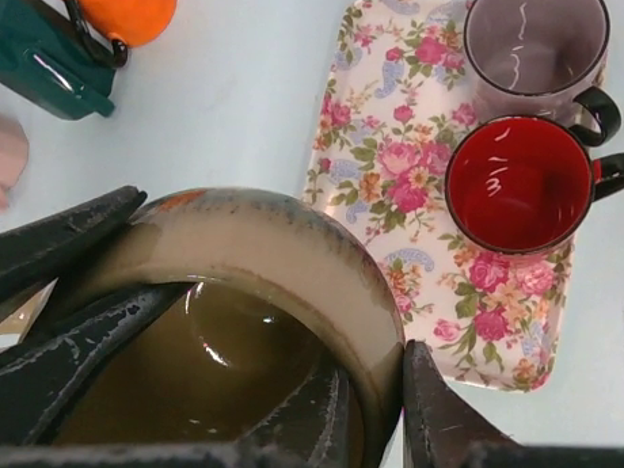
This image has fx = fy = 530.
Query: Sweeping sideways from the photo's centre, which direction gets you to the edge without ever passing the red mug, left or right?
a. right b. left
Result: b
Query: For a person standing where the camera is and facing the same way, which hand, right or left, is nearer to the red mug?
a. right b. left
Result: a
